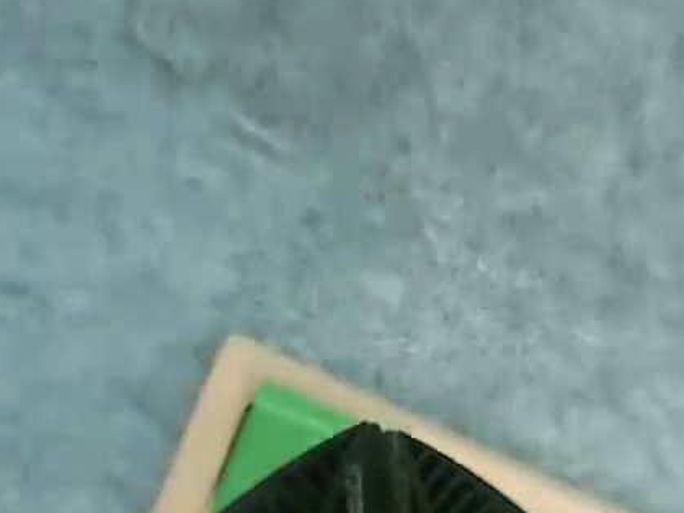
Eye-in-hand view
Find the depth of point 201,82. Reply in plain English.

The z-distance from the camera to point 201,82 is 6.5 inches.

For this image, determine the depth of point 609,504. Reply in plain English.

In camera coordinates, point 609,504 has a depth of 6.2 inches.

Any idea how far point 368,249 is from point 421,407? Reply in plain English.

A string stretched from point 368,249 to point 421,407 would measure 1.5 inches.

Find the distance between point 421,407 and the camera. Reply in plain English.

The z-distance from the camera to point 421,407 is 6.4 inches.

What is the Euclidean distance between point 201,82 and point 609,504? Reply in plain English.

Taking depth into account, point 201,82 and point 609,504 are 5.1 inches apart.

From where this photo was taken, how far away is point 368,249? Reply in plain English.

From the lens, point 368,249 is about 6.4 inches away.

